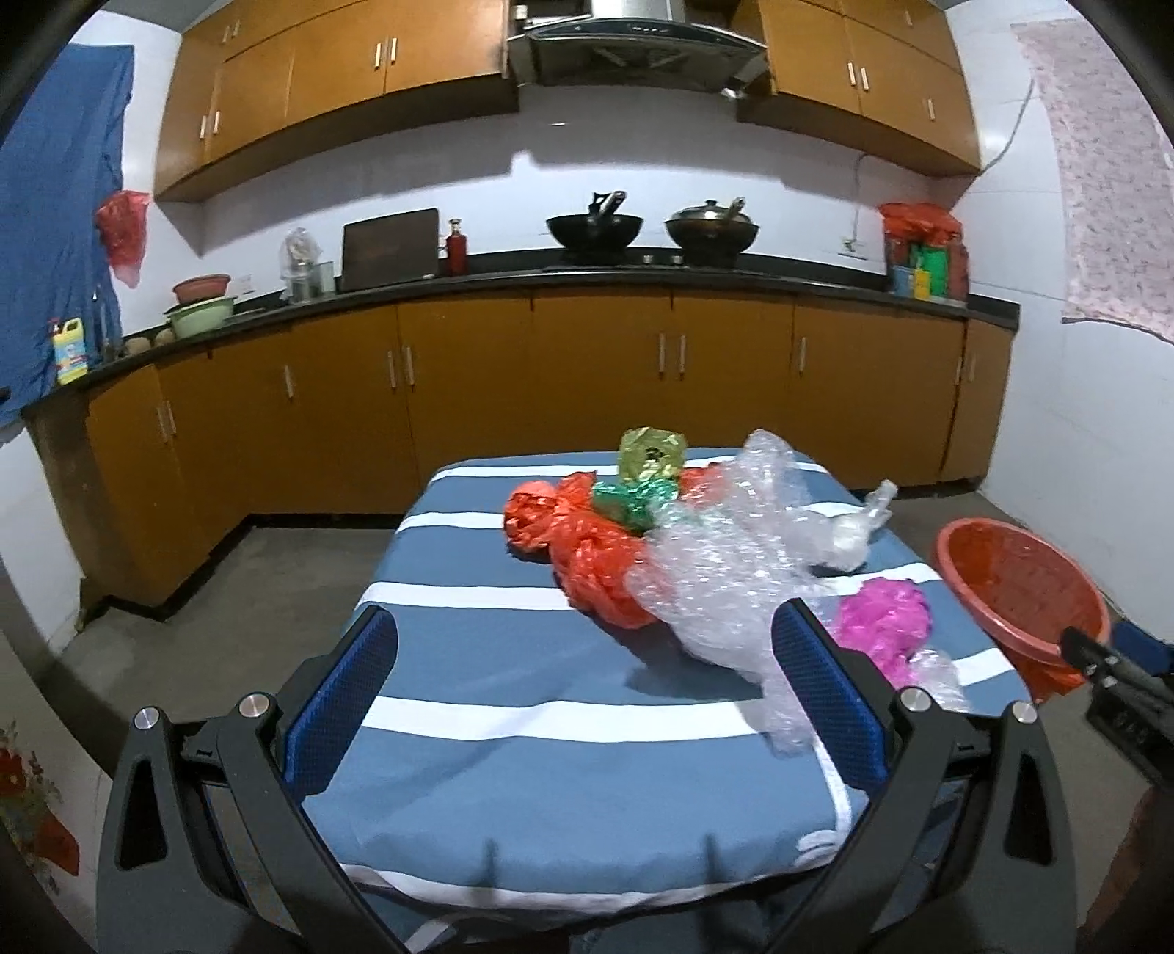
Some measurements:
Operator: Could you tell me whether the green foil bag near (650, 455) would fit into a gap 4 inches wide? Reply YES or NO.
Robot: YES.
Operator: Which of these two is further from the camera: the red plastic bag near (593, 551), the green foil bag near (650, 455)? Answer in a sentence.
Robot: Between the green foil bag near (650, 455) and the red plastic bag near (593, 551), the one that lies farther from the camera is the green foil bag.
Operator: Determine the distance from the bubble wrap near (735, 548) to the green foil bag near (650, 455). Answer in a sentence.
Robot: The distance of the bubble wrap near (735, 548) from the green foil bag near (650, 455) is about 7.0 inches.
